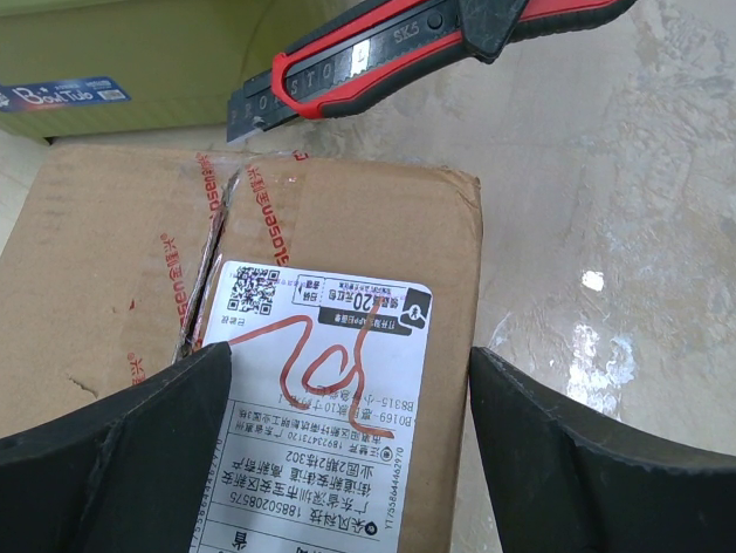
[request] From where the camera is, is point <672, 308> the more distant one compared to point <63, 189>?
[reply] Yes
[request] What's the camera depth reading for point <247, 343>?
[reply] ~14.8 centimetres
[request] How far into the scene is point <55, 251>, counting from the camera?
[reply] ~17.4 centimetres
